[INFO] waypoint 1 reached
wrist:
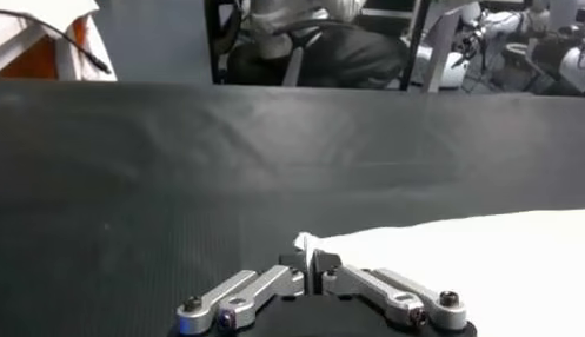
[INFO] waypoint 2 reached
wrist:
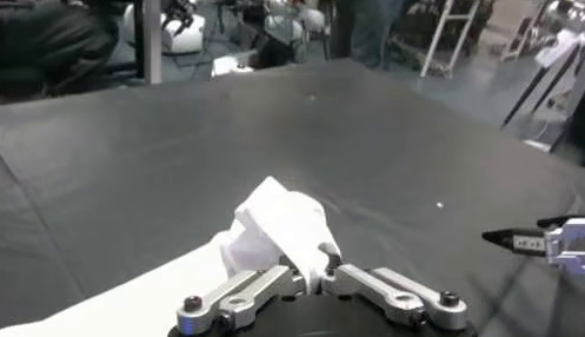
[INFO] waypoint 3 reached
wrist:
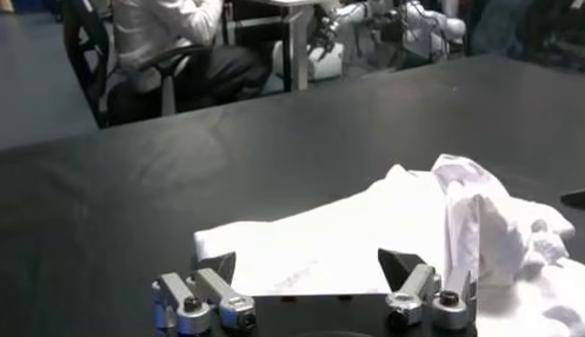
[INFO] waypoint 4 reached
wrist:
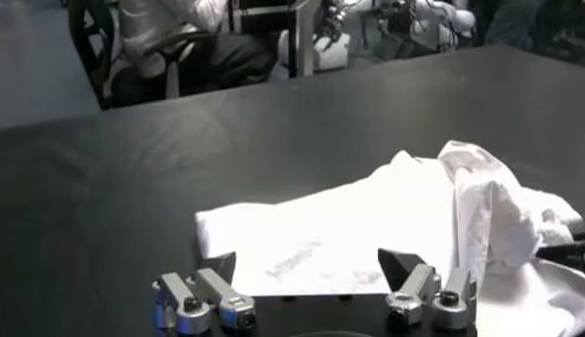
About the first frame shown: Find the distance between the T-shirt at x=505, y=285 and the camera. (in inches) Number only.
9.6
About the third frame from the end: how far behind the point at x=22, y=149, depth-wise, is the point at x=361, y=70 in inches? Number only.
14.3
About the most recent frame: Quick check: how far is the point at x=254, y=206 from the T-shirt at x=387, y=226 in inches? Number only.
4.6
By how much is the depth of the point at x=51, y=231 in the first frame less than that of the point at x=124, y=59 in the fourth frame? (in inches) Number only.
52.8
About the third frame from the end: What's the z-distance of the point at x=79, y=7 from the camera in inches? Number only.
55.8
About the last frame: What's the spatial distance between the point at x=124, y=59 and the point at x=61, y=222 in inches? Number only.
54.9
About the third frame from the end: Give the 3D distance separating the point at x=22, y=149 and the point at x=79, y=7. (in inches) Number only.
50.5
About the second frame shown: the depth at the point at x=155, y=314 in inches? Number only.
10.7
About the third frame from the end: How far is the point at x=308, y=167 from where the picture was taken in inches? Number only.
18.1
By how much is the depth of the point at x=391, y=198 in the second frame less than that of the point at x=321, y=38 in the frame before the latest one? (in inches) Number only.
65.5
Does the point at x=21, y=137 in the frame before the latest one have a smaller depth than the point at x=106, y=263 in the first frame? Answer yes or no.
no
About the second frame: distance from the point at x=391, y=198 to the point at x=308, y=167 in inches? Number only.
4.0
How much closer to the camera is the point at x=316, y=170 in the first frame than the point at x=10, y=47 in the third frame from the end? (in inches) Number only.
36.7
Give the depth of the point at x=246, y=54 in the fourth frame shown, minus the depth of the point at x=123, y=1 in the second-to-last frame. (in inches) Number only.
9.2
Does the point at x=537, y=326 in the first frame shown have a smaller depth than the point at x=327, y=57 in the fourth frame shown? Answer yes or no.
yes
